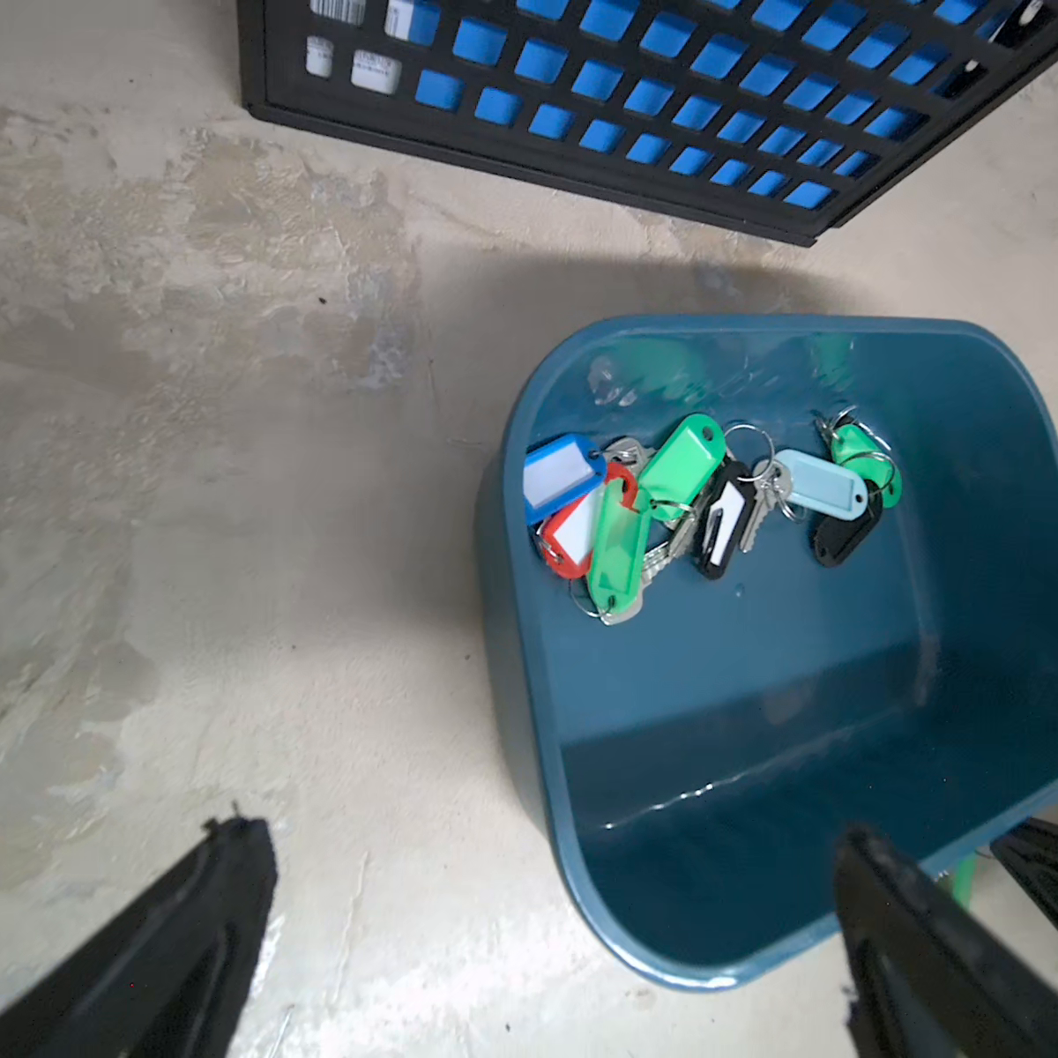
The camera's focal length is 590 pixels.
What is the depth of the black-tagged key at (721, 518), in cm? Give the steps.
True size ≈ 4.9 cm
Edges: (701, 572), (743, 464)
Size in pixels = √((743 - 701)² + (572 - 464)²) = 116 px
Depth = focal length · true size / size in pixels = 590 · 4.9 / 116 = 24.9 cm
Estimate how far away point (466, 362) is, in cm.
21.3
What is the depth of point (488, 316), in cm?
21.9
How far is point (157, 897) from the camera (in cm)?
7.3
